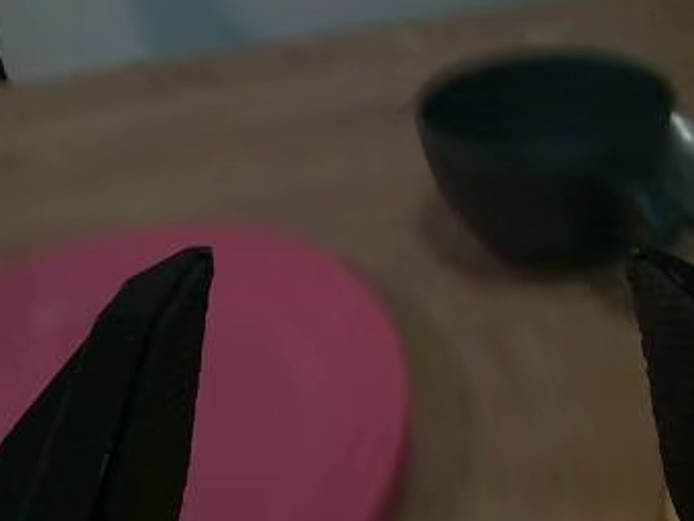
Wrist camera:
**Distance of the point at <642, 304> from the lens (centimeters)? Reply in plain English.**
11 cm from the camera.

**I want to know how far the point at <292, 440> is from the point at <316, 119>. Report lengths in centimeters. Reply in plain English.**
25 cm or so.

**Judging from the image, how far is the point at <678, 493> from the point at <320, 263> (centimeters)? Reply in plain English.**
About 22 cm.

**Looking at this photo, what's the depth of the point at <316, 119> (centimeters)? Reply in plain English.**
46 cm, roughly.

